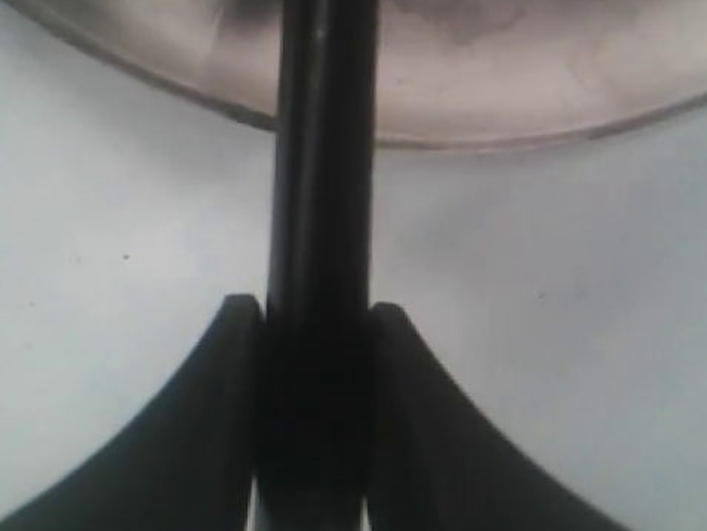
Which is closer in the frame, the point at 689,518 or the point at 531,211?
the point at 531,211

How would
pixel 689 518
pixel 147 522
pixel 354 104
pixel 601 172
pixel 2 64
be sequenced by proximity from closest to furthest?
pixel 147 522 < pixel 354 104 < pixel 2 64 < pixel 601 172 < pixel 689 518

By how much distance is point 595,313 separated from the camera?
173mm

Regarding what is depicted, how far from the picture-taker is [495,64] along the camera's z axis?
5.77 inches

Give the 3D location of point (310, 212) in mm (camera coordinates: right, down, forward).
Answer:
(-6, -8, 107)

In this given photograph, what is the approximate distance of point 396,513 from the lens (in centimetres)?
10.3

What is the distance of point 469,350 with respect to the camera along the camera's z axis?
17.2cm

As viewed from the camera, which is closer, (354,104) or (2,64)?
(354,104)

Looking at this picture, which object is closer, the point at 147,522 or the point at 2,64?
the point at 147,522

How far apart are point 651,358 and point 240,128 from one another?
0.361ft

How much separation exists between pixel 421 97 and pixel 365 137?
0.042 meters

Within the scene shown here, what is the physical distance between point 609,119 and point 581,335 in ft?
0.167

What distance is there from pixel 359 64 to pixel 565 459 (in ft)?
0.394

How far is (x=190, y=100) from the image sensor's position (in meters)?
0.141

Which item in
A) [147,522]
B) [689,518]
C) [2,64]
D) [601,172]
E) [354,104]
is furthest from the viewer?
[689,518]

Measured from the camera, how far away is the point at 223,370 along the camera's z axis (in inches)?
3.96

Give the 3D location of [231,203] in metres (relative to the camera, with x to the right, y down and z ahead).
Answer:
(-0.025, -0.013, 0.151)

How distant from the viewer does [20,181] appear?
142mm

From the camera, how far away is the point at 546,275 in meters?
0.168

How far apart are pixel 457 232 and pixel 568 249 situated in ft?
0.086

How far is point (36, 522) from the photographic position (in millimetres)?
66

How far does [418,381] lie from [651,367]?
10.0 cm

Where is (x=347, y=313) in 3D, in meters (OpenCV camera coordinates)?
(-0.001, 0.007, 0.110)
